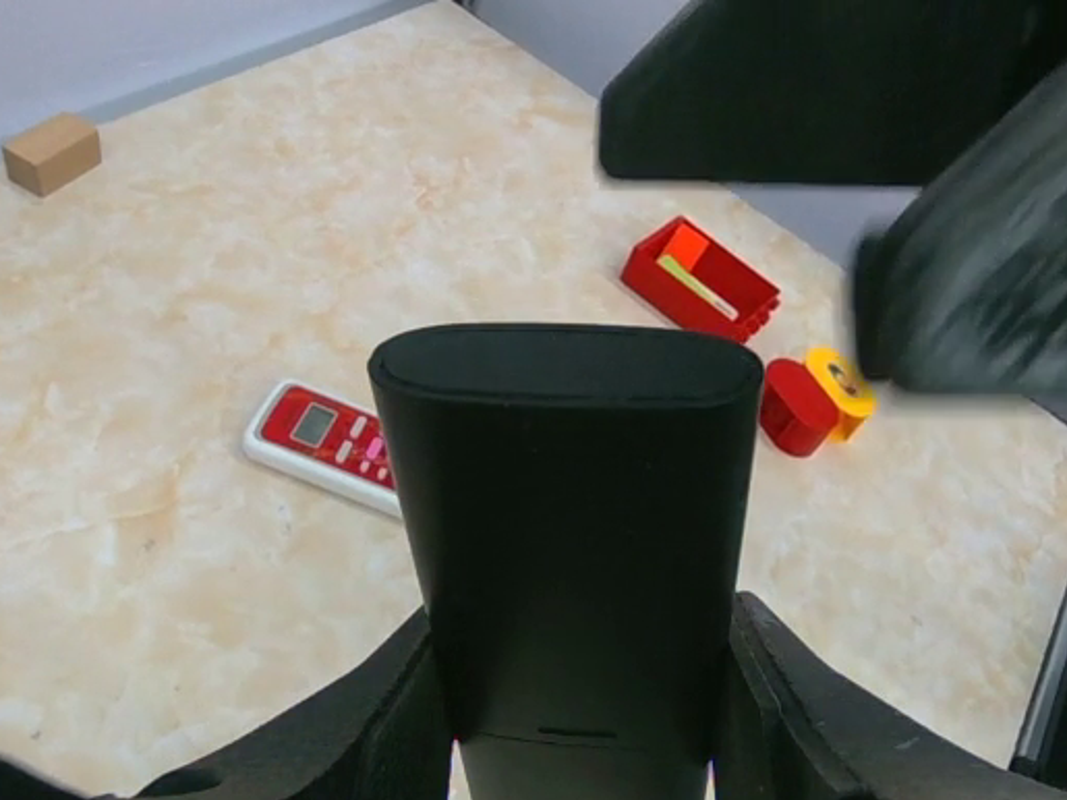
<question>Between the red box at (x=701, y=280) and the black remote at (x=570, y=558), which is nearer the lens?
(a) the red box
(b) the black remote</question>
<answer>b</answer>
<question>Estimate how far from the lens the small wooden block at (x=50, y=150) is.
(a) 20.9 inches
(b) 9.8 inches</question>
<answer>a</answer>
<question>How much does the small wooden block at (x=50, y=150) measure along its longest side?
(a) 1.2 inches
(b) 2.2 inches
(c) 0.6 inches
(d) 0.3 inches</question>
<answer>b</answer>
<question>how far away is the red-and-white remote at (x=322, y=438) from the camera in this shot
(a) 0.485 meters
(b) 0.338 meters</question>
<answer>a</answer>
